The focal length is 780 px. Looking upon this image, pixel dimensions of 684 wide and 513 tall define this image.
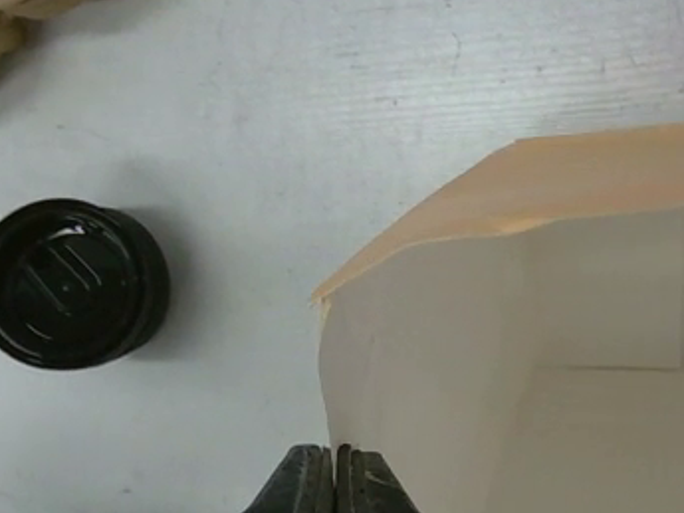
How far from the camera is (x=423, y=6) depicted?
0.390m

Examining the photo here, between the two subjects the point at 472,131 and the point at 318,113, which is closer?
the point at 472,131

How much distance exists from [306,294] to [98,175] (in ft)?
0.499

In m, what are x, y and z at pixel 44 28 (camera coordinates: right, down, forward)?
(-0.178, -0.136, 0.478)

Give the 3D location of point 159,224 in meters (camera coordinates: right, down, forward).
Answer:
(-0.107, -0.018, 0.462)

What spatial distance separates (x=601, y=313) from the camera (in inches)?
13.76

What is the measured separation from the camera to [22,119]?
0.492 meters

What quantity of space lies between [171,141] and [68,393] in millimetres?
184

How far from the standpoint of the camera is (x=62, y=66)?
0.476m

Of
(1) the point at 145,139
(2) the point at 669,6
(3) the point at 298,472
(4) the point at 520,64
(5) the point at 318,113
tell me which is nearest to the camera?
(3) the point at 298,472

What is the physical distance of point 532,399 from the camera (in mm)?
341

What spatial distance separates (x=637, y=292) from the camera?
1.128ft

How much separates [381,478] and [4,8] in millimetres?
367

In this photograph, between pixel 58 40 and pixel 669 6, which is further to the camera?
pixel 58 40

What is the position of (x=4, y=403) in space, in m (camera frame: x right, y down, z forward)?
(-0.233, 0.101, 0.529)

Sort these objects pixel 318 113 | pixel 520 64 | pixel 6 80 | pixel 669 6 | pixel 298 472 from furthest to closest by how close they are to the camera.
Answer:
pixel 6 80, pixel 318 113, pixel 520 64, pixel 669 6, pixel 298 472

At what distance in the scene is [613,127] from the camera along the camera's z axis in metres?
0.362

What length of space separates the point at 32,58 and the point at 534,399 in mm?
358

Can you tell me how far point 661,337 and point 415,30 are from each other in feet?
0.612

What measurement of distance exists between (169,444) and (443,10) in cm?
29.8

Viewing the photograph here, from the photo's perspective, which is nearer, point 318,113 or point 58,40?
point 318,113

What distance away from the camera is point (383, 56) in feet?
1.312

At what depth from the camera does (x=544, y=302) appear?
0.358 m
